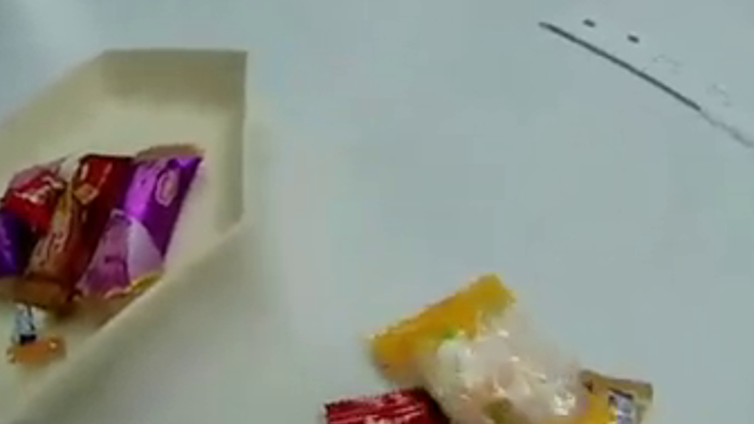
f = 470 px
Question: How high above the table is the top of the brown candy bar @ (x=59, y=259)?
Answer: 2.2 centimetres

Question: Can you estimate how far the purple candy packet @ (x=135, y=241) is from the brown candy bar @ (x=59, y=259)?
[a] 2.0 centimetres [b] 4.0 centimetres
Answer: b

